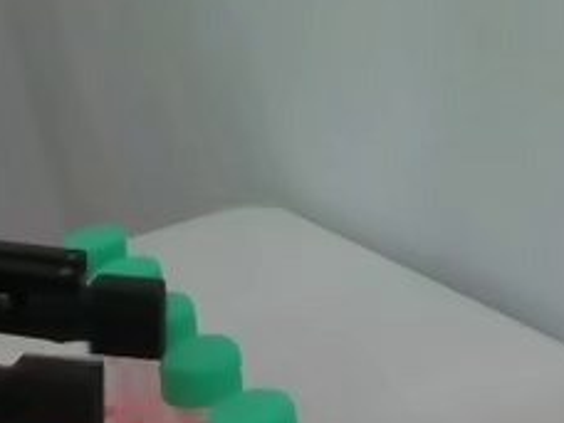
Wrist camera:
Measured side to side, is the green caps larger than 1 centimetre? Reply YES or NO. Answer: YES
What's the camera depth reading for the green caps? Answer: 38.0 centimetres
